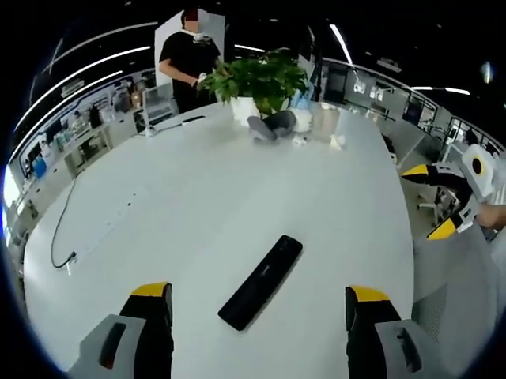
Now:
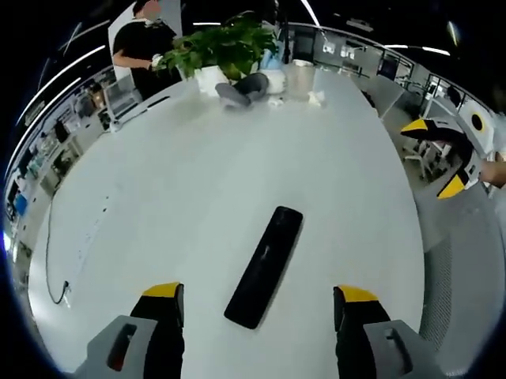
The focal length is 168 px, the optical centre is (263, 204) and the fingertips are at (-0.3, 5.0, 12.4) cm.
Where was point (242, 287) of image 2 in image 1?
[239, 294]
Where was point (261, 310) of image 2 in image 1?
[251, 316]
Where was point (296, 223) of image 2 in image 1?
[296, 251]
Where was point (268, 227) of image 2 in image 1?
[271, 250]
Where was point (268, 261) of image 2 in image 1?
[266, 277]
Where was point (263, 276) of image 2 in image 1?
[259, 288]
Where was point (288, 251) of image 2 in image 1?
[284, 272]
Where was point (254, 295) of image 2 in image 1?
[248, 302]
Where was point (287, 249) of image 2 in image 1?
[284, 270]
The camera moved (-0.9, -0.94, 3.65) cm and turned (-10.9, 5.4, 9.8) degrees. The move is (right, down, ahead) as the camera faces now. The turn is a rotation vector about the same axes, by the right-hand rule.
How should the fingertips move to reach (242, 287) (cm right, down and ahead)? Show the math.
Match in image 1: (239, 294)
Lens distortion: too large to triangulate
Depth ≈ 16.0 cm
Right of the camera ≈ -2.2 cm
Down from the camera ≈ 8.7 cm
Offset = (right, down, depth) - fingertips = (-2.2, 8.7, 16.0) - (-0.3, 5.0, 12.4) = (-1.9, 3.7, 3.6) cm
Between the fingers? no
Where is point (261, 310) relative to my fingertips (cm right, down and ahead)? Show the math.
Match in image 1: (251, 316)
Lens distortion: too large to triangulate
Depth ≈ 14.8 cm
Right of the camera ≈ -0.2 cm
Down from the camera ≈ 10.9 cm
Offset = (right, down, depth) - fingertips = (-0.2, 10.9, 14.8) - (-0.3, 5.0, 12.4) = (0.1, 5.9, 2.4) cm
Between the fingers? no
